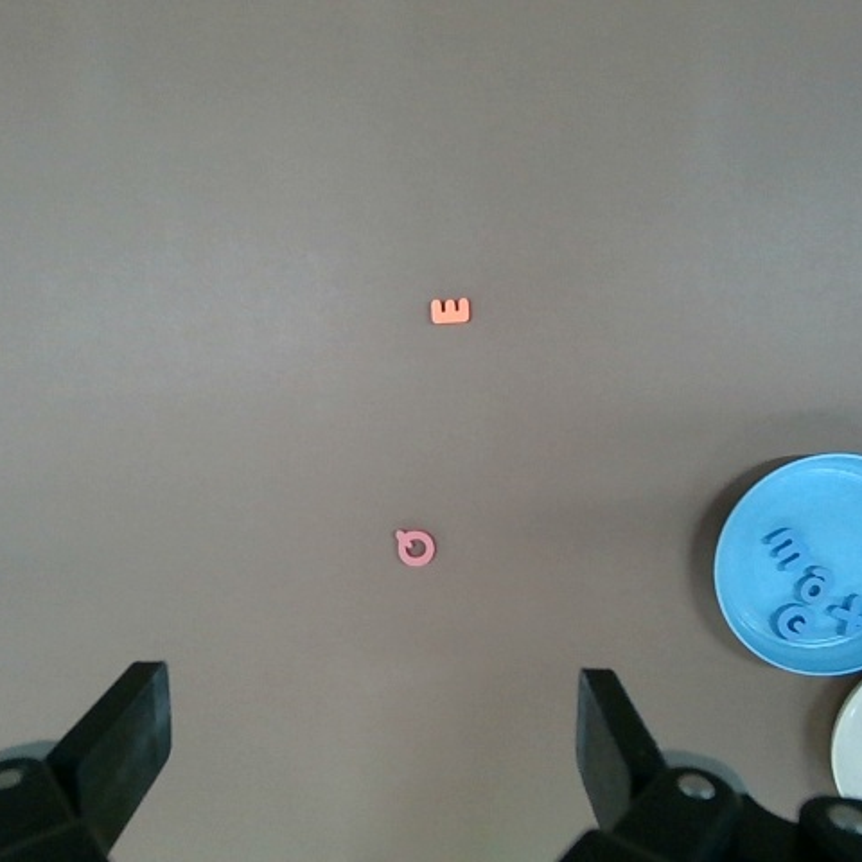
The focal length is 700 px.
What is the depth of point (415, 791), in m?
0.661
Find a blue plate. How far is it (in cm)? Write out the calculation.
Position in the image: (834, 546)
Edge pixels: (831, 455), (831, 674)
Size in the image = 674 - 455 = 219 px
Real size: about 19.4 cm
Depth = focal length * real size / size in the image = 700 * 19.4 / 219 = 62.0 cm
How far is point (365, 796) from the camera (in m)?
0.664
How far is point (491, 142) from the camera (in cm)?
58.7
